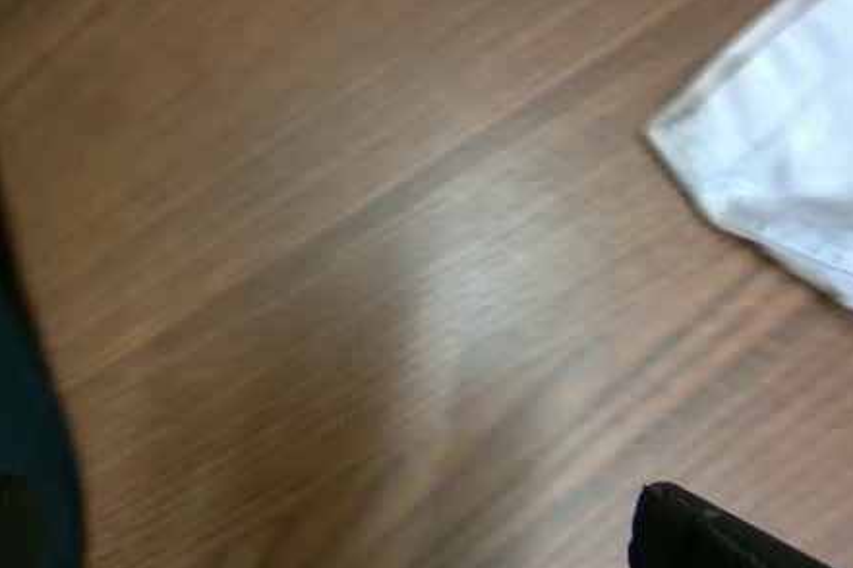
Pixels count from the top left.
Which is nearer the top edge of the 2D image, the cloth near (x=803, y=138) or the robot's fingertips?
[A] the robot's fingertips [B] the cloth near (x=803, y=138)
B
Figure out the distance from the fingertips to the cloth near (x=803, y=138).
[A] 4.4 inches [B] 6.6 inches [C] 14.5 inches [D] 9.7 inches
D
